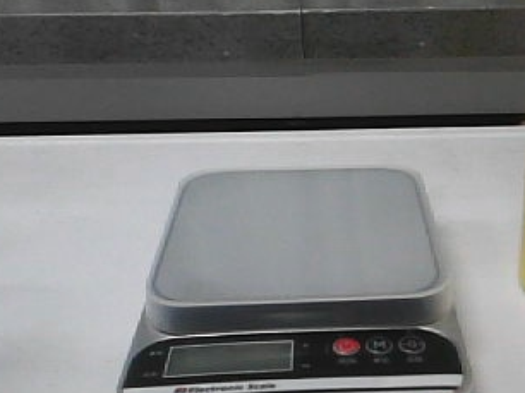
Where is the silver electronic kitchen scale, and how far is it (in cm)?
(295, 323), 37.9 cm
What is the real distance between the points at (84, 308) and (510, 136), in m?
0.342
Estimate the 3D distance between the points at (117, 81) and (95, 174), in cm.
10.4
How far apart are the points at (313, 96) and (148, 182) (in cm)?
16.1
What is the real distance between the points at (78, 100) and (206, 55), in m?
0.115
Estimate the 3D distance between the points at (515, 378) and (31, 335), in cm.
23.4
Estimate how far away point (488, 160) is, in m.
0.600
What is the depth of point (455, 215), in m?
0.527
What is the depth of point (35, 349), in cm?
40.4
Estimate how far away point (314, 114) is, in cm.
68.0
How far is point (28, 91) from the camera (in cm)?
66.8
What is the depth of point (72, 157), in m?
0.615
